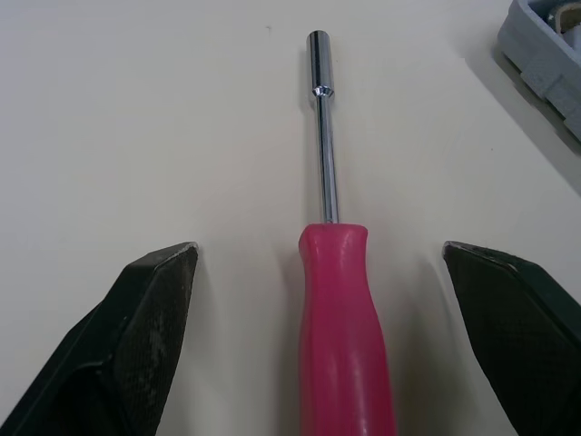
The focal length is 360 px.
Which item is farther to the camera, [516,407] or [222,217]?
[222,217]

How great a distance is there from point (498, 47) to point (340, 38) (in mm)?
66

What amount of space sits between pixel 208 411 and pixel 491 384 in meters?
0.066

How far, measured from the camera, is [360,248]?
9.0 cm

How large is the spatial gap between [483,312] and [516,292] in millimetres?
14

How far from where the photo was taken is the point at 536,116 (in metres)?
0.132

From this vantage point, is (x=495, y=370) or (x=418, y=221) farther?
(x=418, y=221)

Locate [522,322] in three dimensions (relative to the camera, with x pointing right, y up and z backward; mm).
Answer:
(44, -20, -67)

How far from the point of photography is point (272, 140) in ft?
0.401

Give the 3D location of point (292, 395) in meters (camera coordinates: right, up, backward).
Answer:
(0.000, -0.045, -0.090)

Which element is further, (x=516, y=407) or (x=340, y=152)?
(x=340, y=152)

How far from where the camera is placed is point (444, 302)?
3.96 inches

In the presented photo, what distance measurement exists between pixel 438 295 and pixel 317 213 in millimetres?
42

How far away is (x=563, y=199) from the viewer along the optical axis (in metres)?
0.117

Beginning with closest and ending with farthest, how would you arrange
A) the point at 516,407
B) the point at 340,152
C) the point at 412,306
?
the point at 516,407 < the point at 412,306 < the point at 340,152

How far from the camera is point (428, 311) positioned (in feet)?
0.326

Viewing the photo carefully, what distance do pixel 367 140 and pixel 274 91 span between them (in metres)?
0.039

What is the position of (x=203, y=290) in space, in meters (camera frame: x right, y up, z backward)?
(-0.025, -0.020, -0.099)

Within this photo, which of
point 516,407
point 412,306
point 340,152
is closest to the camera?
point 516,407

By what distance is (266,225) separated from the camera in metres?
0.109

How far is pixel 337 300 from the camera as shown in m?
0.083

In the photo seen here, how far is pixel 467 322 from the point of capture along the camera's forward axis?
89mm
